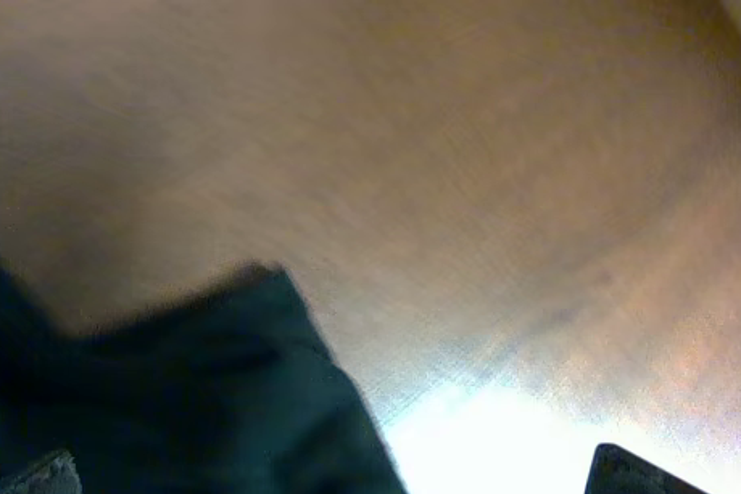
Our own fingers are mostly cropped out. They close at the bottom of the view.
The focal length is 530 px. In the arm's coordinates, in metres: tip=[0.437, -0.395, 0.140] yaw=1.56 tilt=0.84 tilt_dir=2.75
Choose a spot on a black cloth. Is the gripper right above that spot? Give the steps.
Black cloth: at (198, 403)
Where the gripper would land: (219, 465)
Offset right in the picture ≈ -0.009 m
Offset up in the picture ≈ 0.022 m
Picture right, in the arm's axes = (cos(yaw), sin(yaw)) = (cos(1.56), sin(1.56)) = (0.011, 1.000)
Picture up, in the arm's axes = (-sin(yaw), cos(yaw)) = (-1.000, 0.011)
Move = offset right × picture right + offset up × picture up = -0.009 × (0.011, 1.000) + 0.022 × (-1.000, 0.011) = (-0.022, -0.009) m
Target = tip + move = (0.437, -0.395) + (-0.022, -0.009) = (0.415, -0.404) m
Length of the move = √((-0.022)² + (-0.009)²) = 0.024 m
Lined up (within 0.02 m)? 0.024 ≥ 0.02, so no
